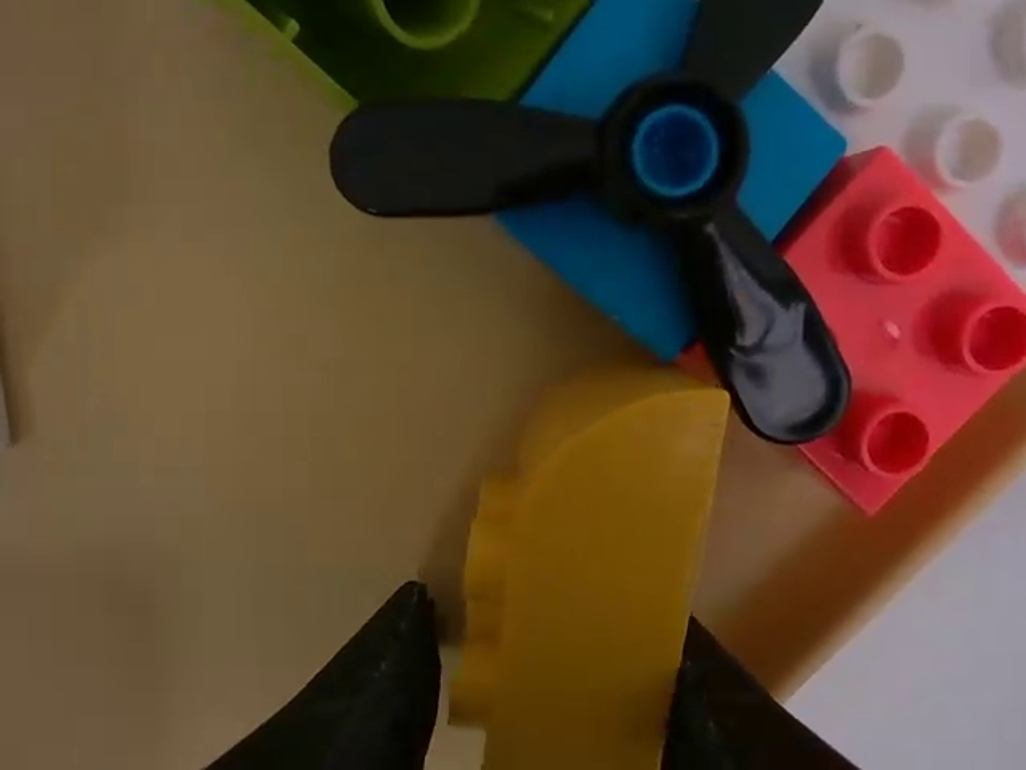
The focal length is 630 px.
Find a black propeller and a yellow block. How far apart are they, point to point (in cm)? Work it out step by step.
Black propeller: at (664, 156), depth ≈ 6.4 cm
Yellow block: at (585, 541), depth ≈ 6.1 cm
Offset across the image ≈ 3.9 cm
Depth offset = 6.4 − 6.1 = 0.3 cm
Straight-line distance = √(offset across the image² + depth offset²) = √(3.9² + 0.3²) = 3.9 cm
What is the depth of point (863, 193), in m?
0.071
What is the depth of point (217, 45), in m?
0.084
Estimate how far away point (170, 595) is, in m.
0.098
